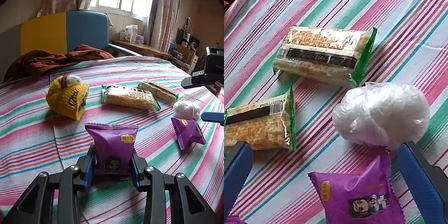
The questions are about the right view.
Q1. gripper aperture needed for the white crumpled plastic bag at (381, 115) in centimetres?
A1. 4.2

